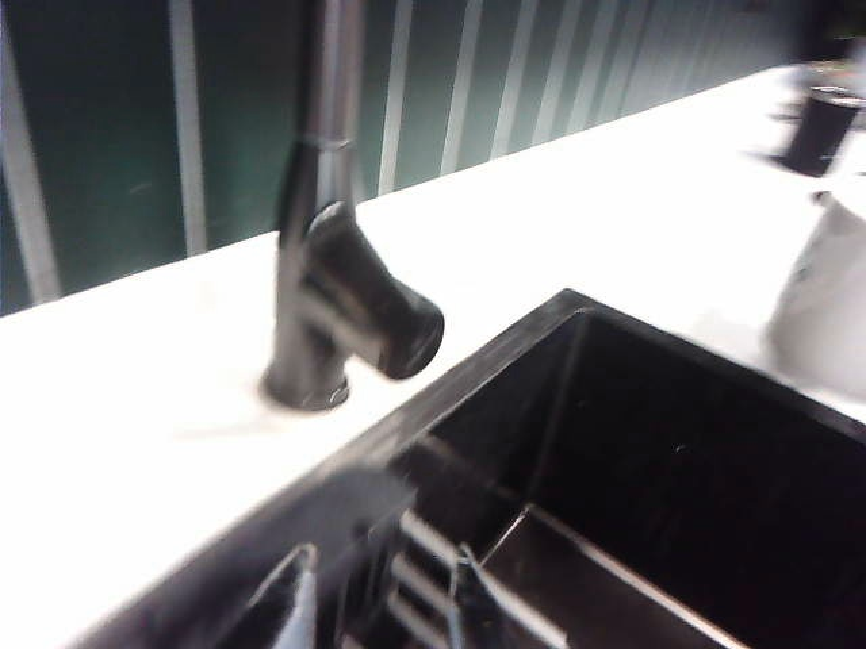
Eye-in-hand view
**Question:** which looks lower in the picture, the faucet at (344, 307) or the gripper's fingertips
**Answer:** the gripper's fingertips

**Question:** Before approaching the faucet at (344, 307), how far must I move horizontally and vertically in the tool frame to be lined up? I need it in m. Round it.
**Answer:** left 0.03, then down 0.03

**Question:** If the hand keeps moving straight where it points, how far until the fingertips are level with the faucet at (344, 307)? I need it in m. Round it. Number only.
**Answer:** 0.14

